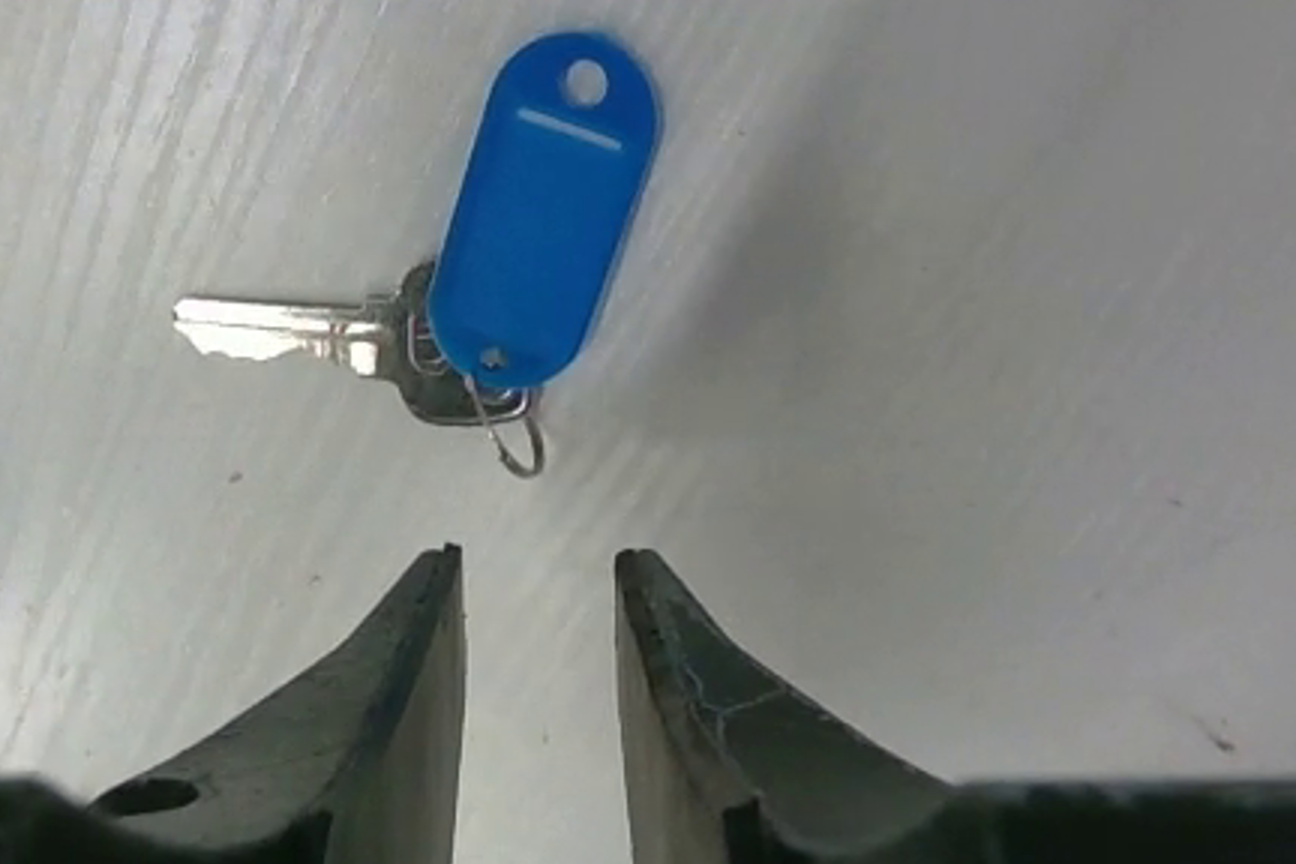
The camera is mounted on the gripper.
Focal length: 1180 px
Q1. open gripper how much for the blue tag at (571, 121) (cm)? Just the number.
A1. 2.2

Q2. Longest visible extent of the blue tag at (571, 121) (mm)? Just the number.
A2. 49

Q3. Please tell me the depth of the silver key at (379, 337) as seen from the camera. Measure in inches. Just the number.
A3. 6.6

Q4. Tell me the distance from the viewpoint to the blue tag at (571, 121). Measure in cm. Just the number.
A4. 15.1

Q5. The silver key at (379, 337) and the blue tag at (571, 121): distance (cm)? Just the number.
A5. 4.2

